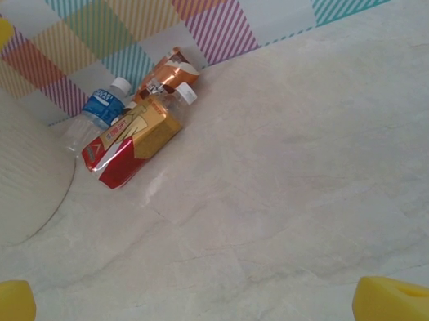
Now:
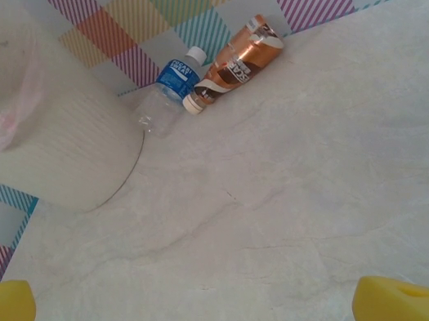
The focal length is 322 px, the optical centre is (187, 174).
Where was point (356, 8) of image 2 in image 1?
[259, 45]
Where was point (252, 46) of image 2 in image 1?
[171, 73]
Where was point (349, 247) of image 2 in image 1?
[261, 250]
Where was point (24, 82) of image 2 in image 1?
out of view
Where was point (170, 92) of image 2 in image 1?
[95, 119]
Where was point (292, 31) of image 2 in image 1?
[208, 64]
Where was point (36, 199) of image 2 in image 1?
out of view
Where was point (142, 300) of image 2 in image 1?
out of view
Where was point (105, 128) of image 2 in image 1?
[33, 157]
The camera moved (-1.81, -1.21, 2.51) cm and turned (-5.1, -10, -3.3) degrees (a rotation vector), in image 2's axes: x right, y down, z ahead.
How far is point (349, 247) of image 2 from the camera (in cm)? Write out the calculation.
Match in image 1: (261, 250)
Lens distortion: small
Without the rotation = (261, 250) rotated by (5.1, 10, 3.3) degrees = (317, 230)
Shift in x = 317 - 349 = -32 px
Pixels from centre = 317 - 187 = 130 px
Depth = (focal length * move right - pixels from centre * move ahead) / shift = (322 * (-1.81) - 130 * 2.51) / (-32) = (-582.82 - 326.3) / (-32) = -909.12 / (-32) = 28.4 cm
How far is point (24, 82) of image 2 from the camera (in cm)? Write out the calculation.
Match in image 1: out of view, so can't triangulate
Depth ≈ 39.3 cm
